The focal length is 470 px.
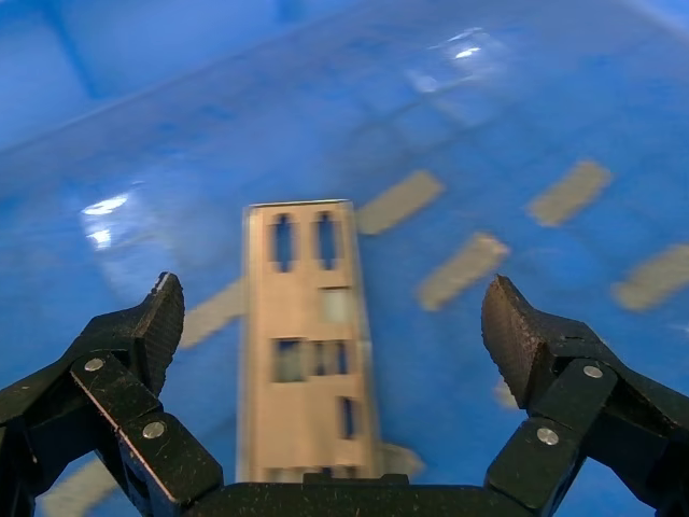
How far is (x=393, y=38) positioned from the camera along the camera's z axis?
0.343 metres

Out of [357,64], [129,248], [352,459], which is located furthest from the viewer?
[357,64]

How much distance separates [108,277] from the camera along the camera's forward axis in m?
0.243

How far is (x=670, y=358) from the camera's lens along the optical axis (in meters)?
0.224

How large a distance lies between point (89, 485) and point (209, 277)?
0.357ft

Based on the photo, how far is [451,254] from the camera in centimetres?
25.1

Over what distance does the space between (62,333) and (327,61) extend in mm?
245

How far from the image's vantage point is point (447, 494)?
7.3 cm

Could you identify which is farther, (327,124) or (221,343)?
(327,124)

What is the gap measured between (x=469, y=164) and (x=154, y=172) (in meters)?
0.192

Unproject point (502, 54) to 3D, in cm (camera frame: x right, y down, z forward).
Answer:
(11.0, -14.4, 34.0)

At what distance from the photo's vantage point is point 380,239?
25.6cm

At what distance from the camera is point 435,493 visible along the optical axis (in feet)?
0.239

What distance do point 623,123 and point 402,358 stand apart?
215 mm

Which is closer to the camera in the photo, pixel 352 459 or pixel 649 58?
pixel 352 459

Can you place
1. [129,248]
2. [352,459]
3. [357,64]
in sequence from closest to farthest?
[352,459] < [129,248] < [357,64]

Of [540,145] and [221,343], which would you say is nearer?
[221,343]

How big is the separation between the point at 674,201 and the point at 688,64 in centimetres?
12.9

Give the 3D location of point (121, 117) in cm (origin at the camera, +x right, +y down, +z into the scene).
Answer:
(-15.1, -9.5, 30.6)

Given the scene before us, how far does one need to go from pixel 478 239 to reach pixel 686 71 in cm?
21.0

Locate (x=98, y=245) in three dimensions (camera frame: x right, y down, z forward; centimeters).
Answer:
(-13.8, -0.8, 25.3)

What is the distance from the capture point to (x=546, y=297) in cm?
23.9

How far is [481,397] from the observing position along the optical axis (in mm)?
210
